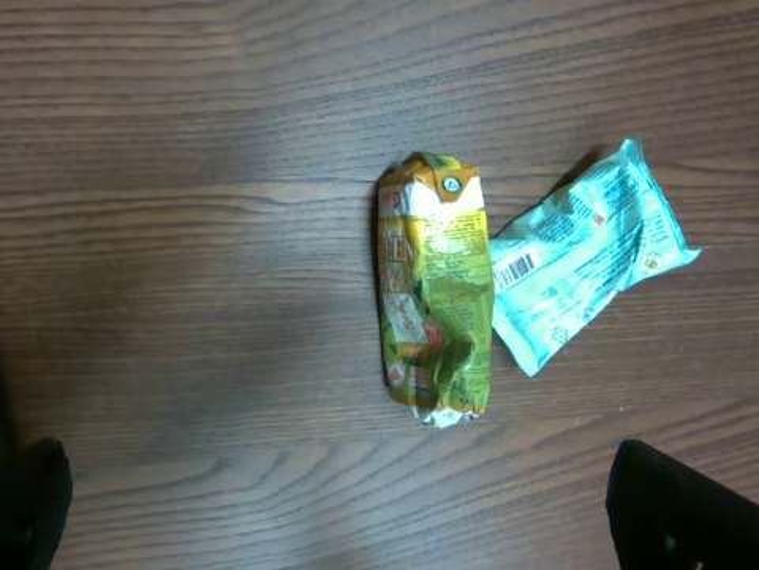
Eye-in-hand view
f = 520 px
Relative to my fingers, the barcode is on my right.
The side of the gripper that the teal packet is on is the right.
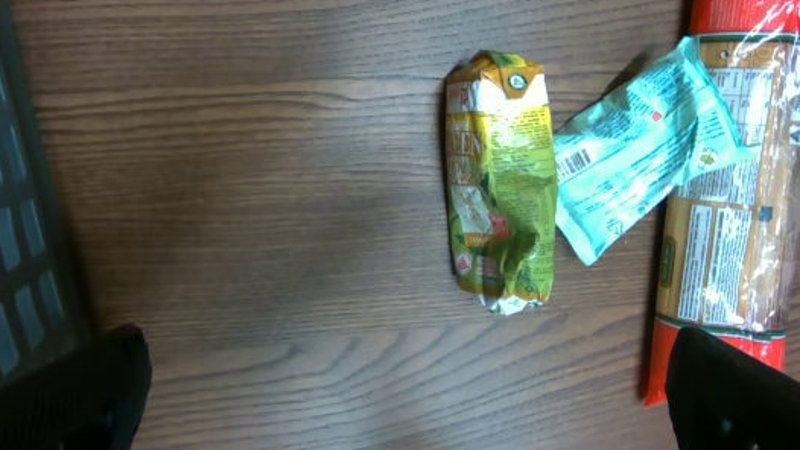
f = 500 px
Relative to my fingers, the teal packet is on my right.
